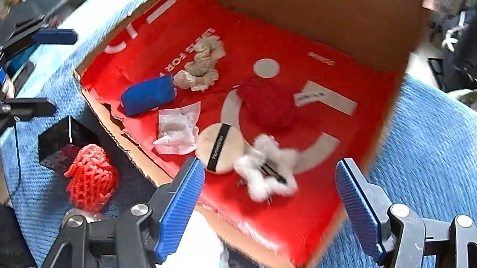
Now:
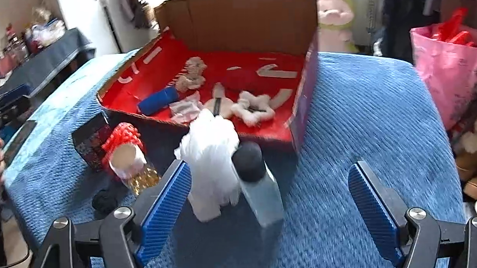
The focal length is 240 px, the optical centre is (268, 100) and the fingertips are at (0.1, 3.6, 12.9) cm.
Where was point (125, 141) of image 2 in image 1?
[87, 178]
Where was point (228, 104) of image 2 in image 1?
[234, 148]
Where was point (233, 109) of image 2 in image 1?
[238, 167]
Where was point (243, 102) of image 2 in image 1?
[256, 157]
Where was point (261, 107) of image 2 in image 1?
[282, 171]
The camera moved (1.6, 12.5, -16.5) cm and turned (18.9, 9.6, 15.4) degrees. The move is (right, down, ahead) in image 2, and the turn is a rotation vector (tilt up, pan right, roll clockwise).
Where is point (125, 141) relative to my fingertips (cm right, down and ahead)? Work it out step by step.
In image 1: (87, 178)
Lens distortion: too large to triangulate
Depth ≈ 27.8 cm
Right of the camera ≈ -19.1 cm
Down from the camera ≈ 5.5 cm
Offset = (right, down, depth) - fingertips = (-19.1, 5.5, 27.8) - (0.1, 3.6, 12.9) = (-19.2, 1.9, 14.9) cm
Would closing now pinch that exact spot? no
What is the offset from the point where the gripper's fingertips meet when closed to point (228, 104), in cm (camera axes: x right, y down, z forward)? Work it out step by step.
In image 1: (234, 148)
Lens distortion: small
Corrected for the turn = (234, 148) rotated by (-18.9, -9.6, -15.4) degrees = (212, 258)
Shift in y = 258 - 104 = 154 px
Pixels from centre = 258 - 100 = 158 px
Depth = (focal length · move down - pixels from centre · move ahead) / shift = (240 · 12.5 - 158 · (-16.5)) / 154 = (3000 - (-2607)) / 154 = 5607 / 154 = 36.4 cm
Right of the camera = (x - centre x) · depth / focal length = (228 - 268) · 36.4 / 240 = -6.1 cm
Down from the camera = (y - centre y) · depth / focal length = (104 - 100) · 36.4 / 240 = 0.6 cm
Offset = (right, down, depth) - fingertips = (-6.1, 0.6, 36.4) - (0.1, 3.6, 12.9) = (-6.2, -3.0, 23.5) cm
Would closing now pinch that exact spot? no
